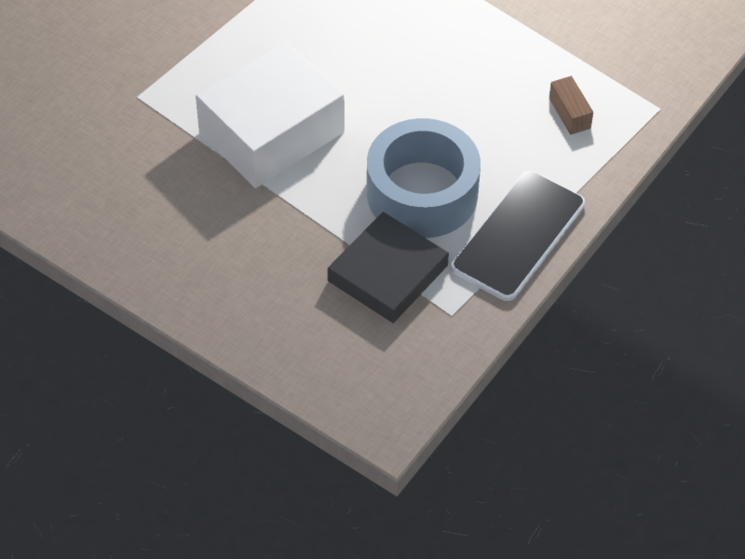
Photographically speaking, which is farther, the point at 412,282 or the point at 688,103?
the point at 688,103

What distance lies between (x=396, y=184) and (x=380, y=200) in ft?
0.073

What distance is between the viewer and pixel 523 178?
191.9 cm

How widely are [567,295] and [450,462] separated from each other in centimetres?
33.7

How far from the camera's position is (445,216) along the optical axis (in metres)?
1.866

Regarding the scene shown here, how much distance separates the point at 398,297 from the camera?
1.819m

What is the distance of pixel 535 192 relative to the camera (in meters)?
1.909

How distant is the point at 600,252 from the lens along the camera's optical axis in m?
2.998

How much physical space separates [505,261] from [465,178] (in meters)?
0.086

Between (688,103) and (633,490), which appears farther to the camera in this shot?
(633,490)

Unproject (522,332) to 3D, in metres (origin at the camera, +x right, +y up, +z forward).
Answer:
(0.138, -0.048, 1.837)

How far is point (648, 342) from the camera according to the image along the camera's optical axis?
9.530ft

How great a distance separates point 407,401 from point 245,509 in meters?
1.000

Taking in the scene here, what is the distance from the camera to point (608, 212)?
1907 mm

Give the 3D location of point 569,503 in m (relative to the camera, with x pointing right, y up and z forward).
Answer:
(0.271, -0.308, 2.749)

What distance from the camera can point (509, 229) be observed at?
188.3 centimetres

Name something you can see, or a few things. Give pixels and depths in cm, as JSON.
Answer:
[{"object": "phone", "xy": [518, 235], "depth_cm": 187.9}, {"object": "block", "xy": [571, 104], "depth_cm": 195.1}]

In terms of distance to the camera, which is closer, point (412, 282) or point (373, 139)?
point (412, 282)
